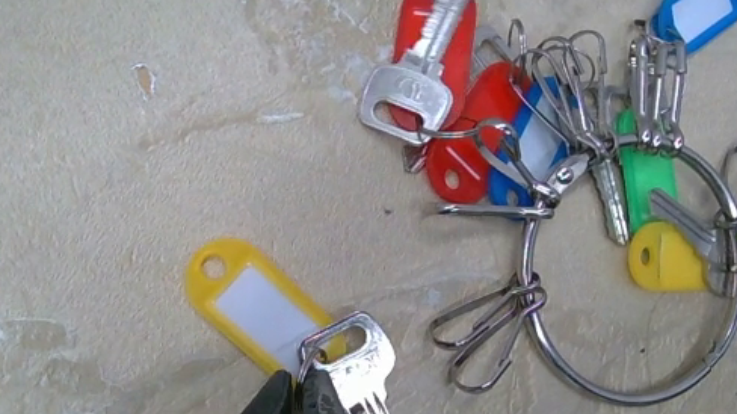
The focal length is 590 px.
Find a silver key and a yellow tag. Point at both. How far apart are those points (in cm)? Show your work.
Silver key: pixel (410, 85), depth ~ 17.0 cm
Yellow tag: pixel (239, 289), depth ~ 15.2 cm
Difference across the image ~ 7.5 cm
Depth difference = 17.0 - 15.2 = 1.8 cm
Total distance = sqrt(difference across the image**2 + depth difference**2) = sqrt(7.5**2 + 1.8**2) = 7.7 cm
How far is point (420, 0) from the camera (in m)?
0.171
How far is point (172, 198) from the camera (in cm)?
15.0
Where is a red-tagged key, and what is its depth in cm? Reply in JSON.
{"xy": [417, 5], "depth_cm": 17.0}
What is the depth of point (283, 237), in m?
0.157
